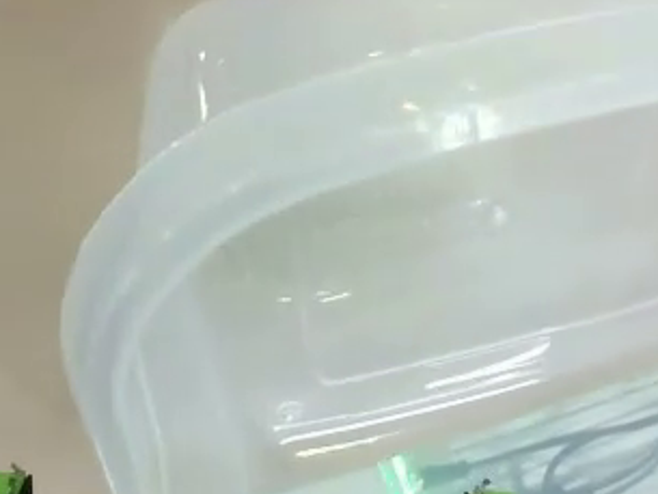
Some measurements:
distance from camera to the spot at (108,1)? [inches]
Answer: 6.9 in
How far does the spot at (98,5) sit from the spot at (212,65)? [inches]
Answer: 1.2 in
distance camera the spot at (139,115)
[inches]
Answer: 7.7 in
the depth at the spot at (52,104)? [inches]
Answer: 7.2 in
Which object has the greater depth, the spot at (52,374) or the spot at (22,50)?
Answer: the spot at (52,374)
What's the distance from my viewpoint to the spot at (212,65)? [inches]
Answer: 7.2 in
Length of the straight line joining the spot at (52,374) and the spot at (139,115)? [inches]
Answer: 3.7 in
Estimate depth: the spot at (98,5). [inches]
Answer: 6.9 in
